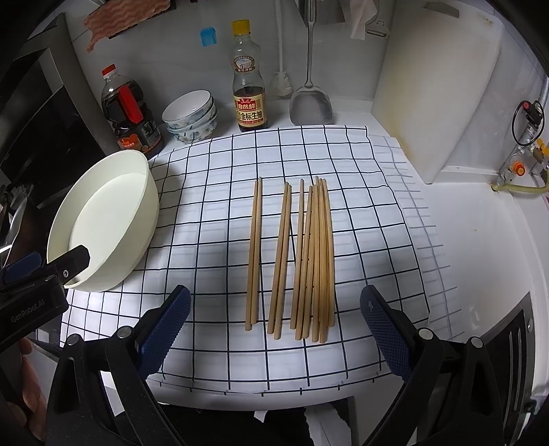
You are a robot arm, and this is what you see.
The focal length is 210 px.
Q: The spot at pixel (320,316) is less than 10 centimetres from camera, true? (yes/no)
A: No
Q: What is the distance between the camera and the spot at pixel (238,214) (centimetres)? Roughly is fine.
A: 33 centimetres
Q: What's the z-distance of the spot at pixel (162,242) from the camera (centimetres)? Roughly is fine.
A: 31 centimetres
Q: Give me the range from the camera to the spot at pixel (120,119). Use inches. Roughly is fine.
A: 12 inches
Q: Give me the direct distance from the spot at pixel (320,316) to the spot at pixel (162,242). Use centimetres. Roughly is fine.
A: 27 centimetres
